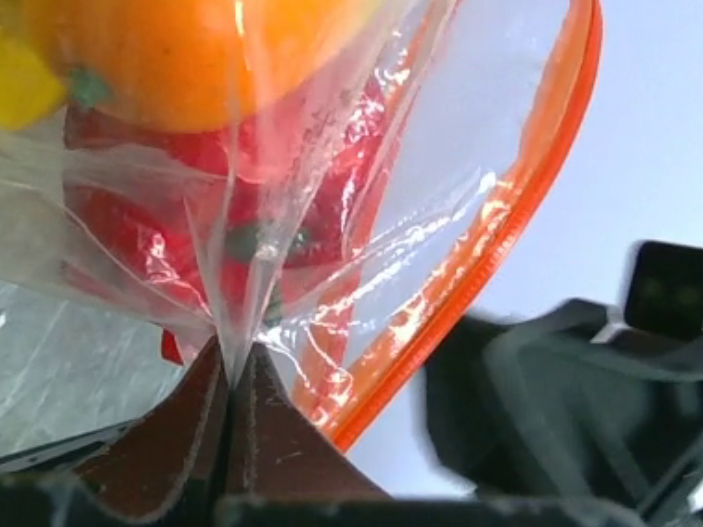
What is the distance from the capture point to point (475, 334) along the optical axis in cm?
25.0

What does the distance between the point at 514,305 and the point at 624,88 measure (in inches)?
9.90

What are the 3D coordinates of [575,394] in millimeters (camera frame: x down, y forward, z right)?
(41, 237, 70)

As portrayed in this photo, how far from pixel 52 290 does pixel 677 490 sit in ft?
0.91

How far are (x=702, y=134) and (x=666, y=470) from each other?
2.006 ft

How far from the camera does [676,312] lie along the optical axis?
0.33m

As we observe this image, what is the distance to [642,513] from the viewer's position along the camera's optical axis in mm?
249

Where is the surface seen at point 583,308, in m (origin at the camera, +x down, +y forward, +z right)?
(0.020, 0.324, 0.099)

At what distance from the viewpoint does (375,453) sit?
0.77 meters

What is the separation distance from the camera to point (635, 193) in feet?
2.54

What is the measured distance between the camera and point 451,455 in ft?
0.91

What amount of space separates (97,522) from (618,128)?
81.0cm

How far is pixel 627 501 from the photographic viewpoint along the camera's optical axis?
0.809ft

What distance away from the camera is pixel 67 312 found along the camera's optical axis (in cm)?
37.2

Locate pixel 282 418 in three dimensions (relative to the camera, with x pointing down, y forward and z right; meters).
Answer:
(0.021, 0.098, -0.009)

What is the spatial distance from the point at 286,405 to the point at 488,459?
0.608ft

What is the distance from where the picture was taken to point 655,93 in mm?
782
